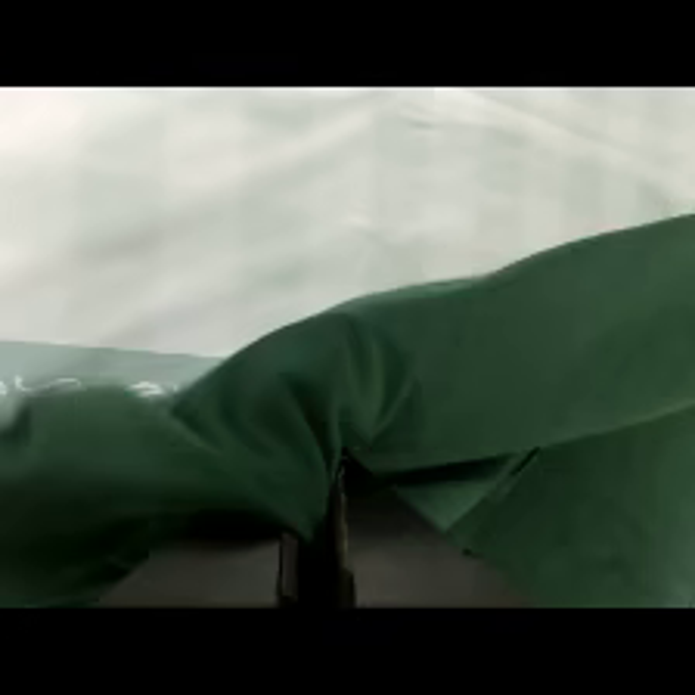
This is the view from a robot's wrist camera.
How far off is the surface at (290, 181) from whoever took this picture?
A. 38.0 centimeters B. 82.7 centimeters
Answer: A. 38.0 centimeters
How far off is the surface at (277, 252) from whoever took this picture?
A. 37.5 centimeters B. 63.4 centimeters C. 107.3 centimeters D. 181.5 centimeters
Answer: A. 37.5 centimeters
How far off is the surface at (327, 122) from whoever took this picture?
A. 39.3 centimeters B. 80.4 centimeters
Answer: A. 39.3 centimeters
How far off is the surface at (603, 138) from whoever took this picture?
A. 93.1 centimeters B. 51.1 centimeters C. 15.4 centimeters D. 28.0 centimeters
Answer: B. 51.1 centimeters
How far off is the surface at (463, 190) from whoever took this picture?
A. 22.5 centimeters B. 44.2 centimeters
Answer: B. 44.2 centimeters
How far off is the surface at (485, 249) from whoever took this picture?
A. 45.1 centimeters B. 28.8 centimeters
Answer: A. 45.1 centimeters
